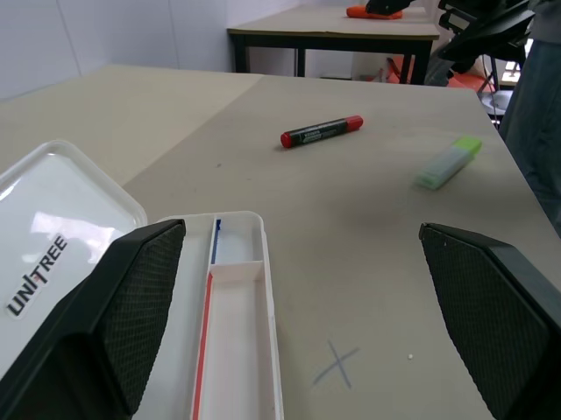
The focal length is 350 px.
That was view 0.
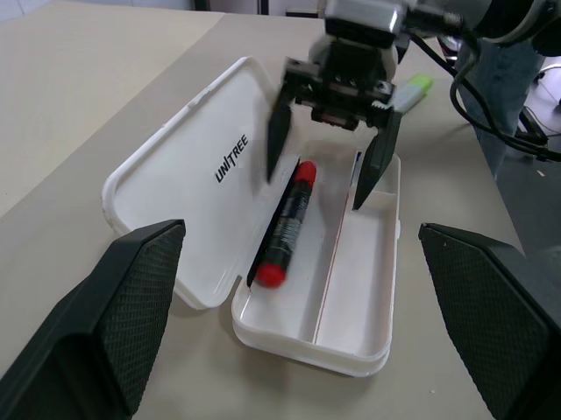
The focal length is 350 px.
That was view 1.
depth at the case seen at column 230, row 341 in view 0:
0.19 m.
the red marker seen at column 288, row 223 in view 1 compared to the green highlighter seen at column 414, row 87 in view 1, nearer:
The red marker.
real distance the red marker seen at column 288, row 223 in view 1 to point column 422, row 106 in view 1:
0.26 m.
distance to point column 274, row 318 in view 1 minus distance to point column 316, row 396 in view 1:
0.03 m.
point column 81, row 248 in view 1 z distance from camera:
0.24 m.
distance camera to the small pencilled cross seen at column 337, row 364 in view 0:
0.18 m.
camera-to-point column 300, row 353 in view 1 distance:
0.17 m.
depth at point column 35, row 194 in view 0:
0.17 m.
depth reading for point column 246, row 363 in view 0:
0.18 m.
